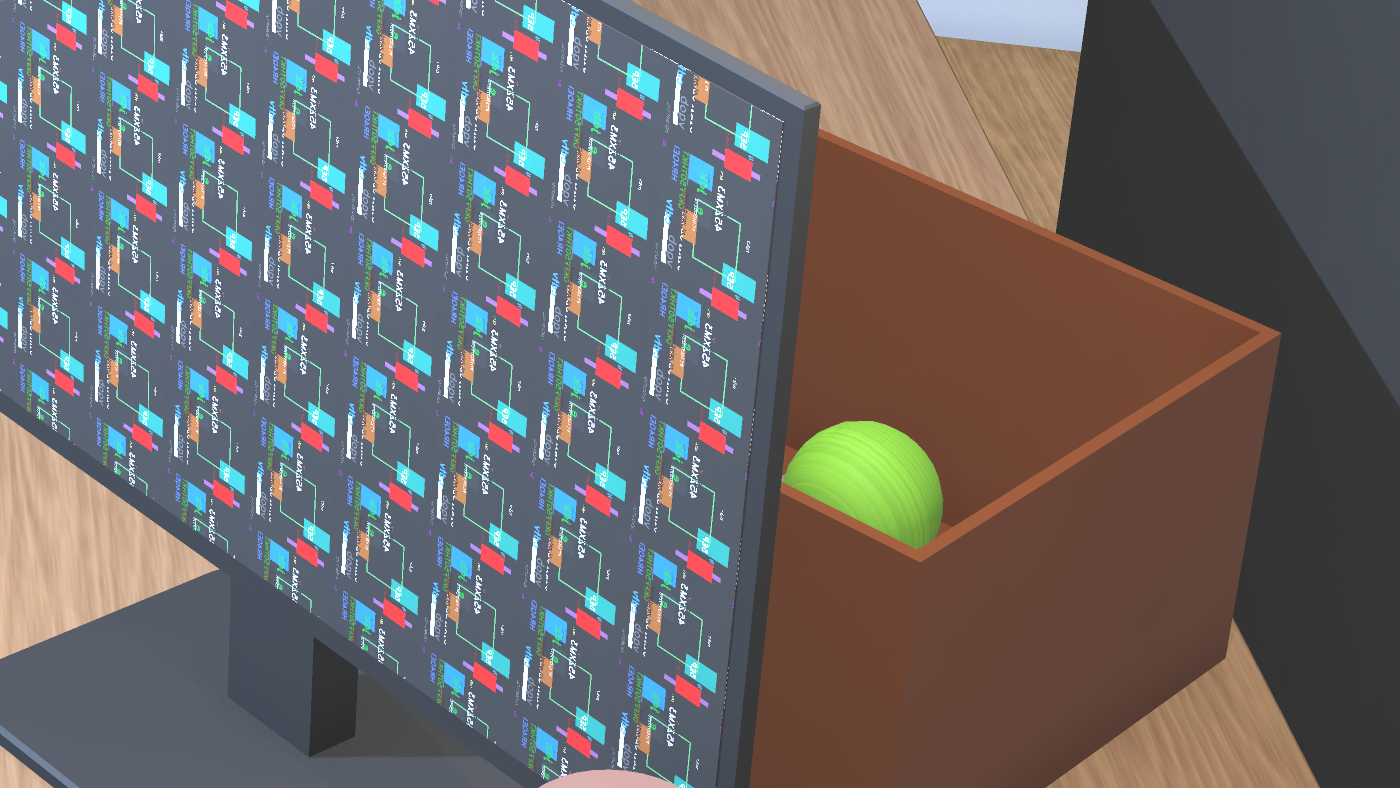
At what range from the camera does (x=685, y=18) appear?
97.26 inches

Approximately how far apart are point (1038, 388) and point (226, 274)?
413 mm

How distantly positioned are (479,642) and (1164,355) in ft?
1.257

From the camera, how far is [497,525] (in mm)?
1646

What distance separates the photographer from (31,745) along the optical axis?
1805 mm

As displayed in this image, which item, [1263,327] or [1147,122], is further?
[1147,122]

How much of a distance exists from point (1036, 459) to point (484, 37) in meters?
0.499

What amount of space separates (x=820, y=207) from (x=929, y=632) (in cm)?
34.3

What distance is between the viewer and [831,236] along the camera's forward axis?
2.005 metres

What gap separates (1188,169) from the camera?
9.219 feet

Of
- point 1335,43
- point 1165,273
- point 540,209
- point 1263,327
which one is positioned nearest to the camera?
point 540,209

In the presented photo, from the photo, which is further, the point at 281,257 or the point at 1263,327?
the point at 1263,327

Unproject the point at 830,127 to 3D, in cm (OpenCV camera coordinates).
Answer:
(7.1, -14.6, 236.8)

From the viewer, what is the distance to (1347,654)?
2540 millimetres

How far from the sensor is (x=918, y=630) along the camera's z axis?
5.596 ft

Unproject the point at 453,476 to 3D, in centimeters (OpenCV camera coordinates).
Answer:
(-9.4, 3.2, 165.7)

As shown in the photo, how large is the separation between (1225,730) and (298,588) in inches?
16.71

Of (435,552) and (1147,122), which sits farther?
(1147,122)

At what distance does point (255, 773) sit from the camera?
5.908 feet

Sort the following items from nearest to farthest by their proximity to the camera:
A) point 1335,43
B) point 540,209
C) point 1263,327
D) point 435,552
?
point 540,209 < point 435,552 < point 1263,327 < point 1335,43

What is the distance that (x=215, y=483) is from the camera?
1.783 metres

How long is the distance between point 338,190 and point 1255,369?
0.433m

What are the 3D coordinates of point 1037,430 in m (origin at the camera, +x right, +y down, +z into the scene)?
(0.153, 0.017, 1.966)
